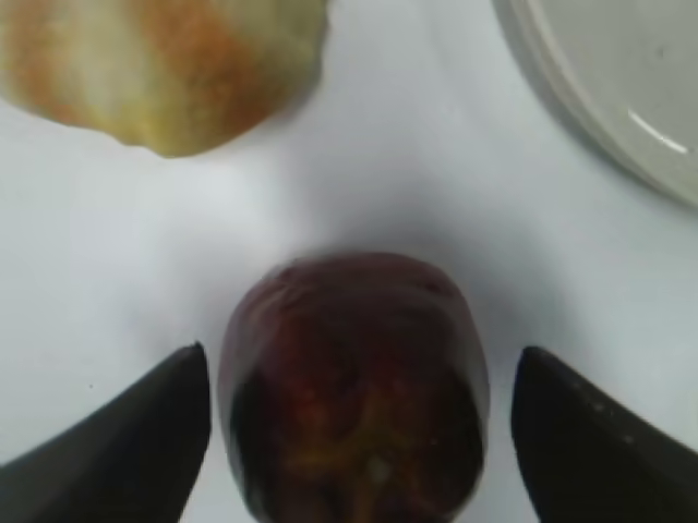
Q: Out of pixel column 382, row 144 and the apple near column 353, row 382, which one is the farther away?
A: pixel column 382, row 144
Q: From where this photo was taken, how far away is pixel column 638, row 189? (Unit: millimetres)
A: 167 mm
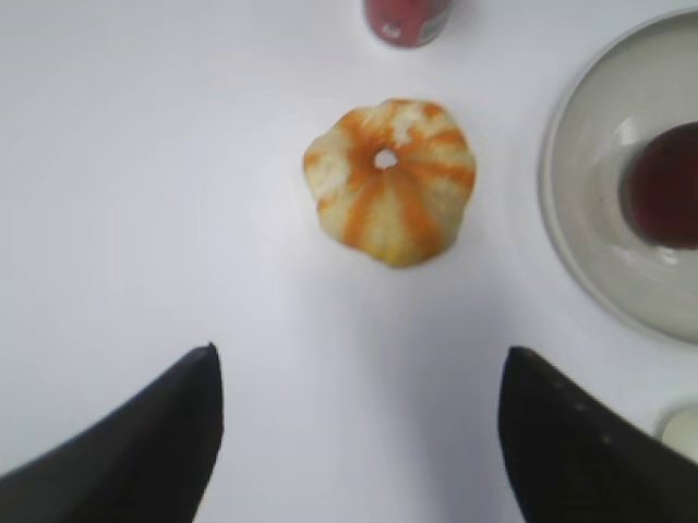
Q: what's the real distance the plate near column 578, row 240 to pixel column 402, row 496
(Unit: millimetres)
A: 191 mm
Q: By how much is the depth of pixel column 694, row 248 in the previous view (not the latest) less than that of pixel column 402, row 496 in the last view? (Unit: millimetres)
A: 164 mm
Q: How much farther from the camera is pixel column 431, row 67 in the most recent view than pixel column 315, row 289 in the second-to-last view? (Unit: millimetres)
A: 230 mm
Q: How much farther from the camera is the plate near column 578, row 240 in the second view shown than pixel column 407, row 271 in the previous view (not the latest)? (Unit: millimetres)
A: 171 mm
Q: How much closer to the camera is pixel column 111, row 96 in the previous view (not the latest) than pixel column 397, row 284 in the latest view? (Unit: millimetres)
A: 226 mm
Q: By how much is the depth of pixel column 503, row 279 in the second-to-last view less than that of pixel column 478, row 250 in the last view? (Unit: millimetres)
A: 173 mm
